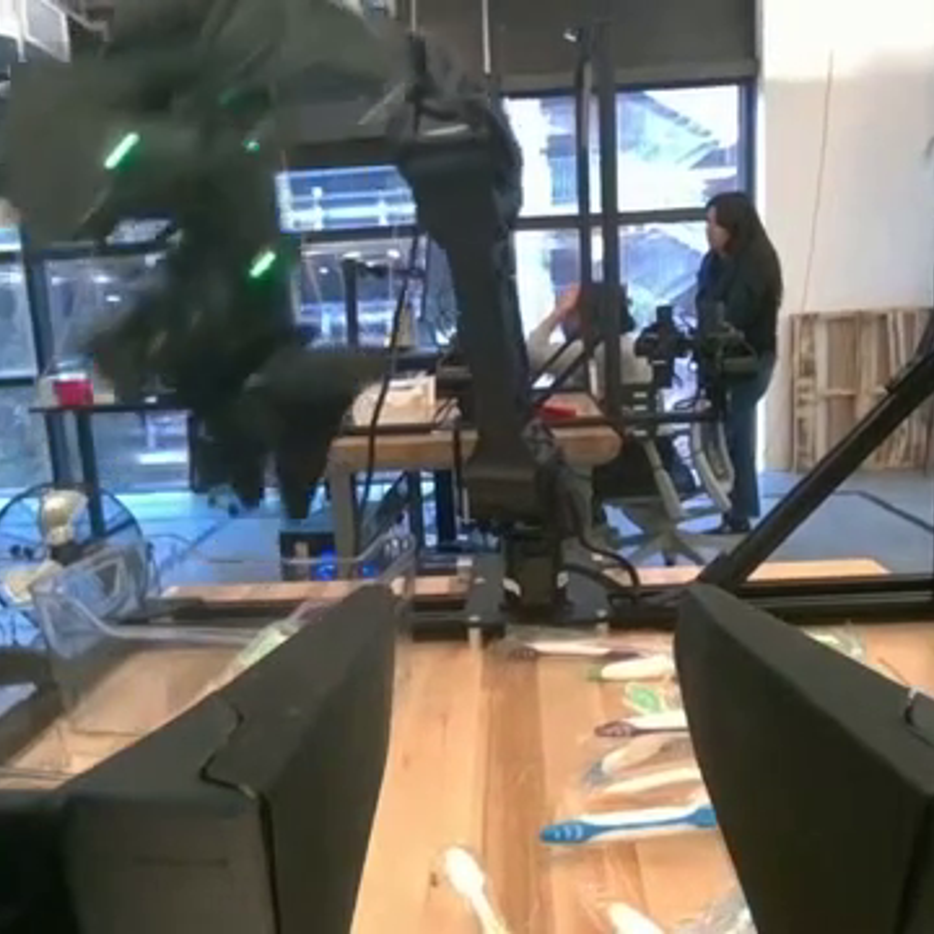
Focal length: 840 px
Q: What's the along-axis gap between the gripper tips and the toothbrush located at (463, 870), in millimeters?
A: around 207 millimeters
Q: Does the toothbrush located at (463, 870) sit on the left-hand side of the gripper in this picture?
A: yes
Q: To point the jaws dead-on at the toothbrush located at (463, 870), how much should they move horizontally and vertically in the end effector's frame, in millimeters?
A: left: 15 millimeters / down: 251 millimeters
